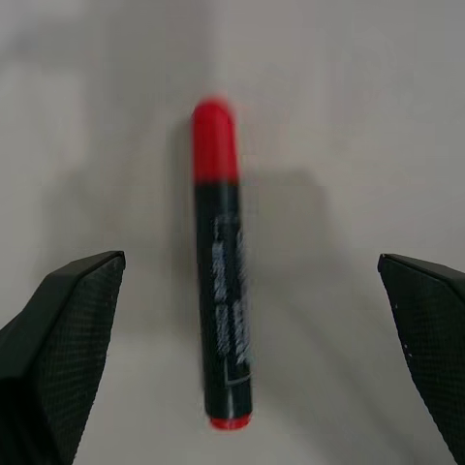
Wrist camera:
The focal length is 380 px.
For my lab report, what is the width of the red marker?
1.7 cm
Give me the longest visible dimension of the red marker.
12.4 cm
